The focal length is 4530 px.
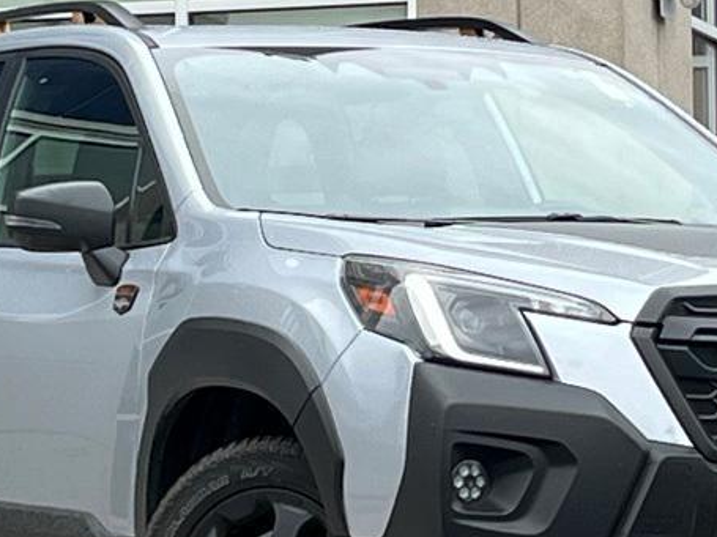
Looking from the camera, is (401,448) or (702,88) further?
(702,88)

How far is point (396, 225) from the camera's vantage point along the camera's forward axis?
10.8 meters

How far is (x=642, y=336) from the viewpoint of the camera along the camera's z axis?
32.8 ft

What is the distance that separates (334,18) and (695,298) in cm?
1209

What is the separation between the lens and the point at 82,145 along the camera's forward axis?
12.2 m

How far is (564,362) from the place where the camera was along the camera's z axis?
9.95 metres

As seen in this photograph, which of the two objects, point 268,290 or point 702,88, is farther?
point 702,88

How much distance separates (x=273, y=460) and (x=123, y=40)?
1.99 meters

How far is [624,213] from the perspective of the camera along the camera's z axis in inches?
465

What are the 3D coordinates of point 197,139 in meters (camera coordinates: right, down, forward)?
(-0.41, -0.33, 11.57)

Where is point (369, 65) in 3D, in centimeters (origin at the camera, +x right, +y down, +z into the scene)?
(3, -55, 1229)

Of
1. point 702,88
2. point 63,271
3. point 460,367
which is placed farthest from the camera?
point 702,88

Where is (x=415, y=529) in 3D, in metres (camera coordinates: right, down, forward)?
(0.12, 0.58, 9.98)

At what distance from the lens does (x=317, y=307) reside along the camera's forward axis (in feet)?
34.0

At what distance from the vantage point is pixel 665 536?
990cm

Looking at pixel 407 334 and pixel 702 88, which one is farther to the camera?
pixel 702 88

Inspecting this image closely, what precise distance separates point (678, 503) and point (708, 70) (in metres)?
14.6

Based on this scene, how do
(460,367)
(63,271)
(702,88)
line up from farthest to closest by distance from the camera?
(702,88)
(63,271)
(460,367)

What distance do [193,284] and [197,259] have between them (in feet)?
0.25

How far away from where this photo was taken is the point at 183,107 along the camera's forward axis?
11.7 m

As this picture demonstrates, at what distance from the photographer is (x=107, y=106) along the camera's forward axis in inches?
476

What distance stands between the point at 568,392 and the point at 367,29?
11.2 feet

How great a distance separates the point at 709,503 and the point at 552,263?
0.69m
